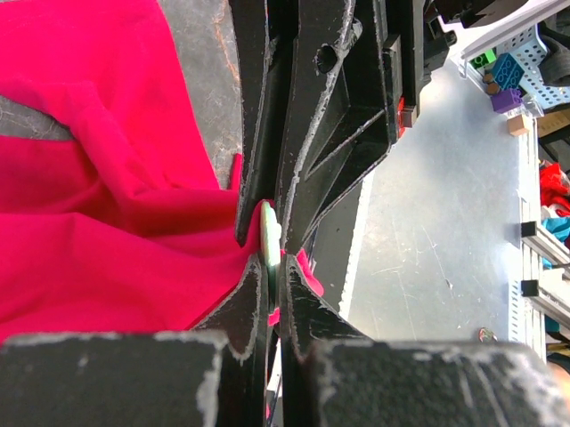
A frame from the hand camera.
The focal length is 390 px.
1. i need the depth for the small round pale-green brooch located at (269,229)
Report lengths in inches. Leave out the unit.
6
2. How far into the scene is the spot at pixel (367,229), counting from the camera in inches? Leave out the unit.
18
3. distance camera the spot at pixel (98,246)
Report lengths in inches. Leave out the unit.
10
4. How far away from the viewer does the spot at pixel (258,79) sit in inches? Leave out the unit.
6
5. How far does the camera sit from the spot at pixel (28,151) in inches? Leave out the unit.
11
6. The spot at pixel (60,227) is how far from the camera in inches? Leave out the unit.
10
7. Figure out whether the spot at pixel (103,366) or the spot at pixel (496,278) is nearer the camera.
spot at pixel (103,366)
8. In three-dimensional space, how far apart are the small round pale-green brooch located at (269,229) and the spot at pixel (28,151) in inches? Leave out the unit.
9
